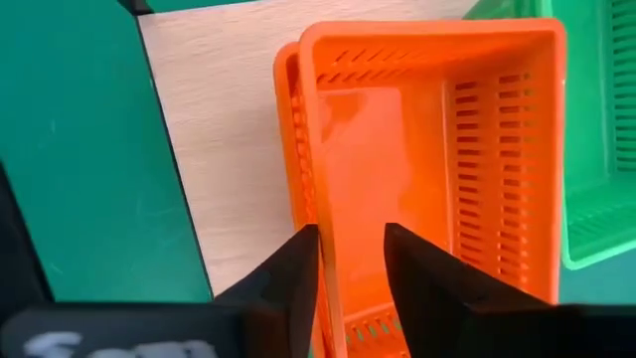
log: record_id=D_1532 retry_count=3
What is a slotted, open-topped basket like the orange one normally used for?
It is normally used for holding and organising small items.
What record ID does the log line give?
D_1532
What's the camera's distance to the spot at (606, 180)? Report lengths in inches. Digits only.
10.2
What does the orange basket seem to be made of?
Molded plastic
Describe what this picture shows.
Dark gripper fingers reach toward an empty orange slotted basket, with a green basket to its right and a pale wood-like surface and green area to its left.
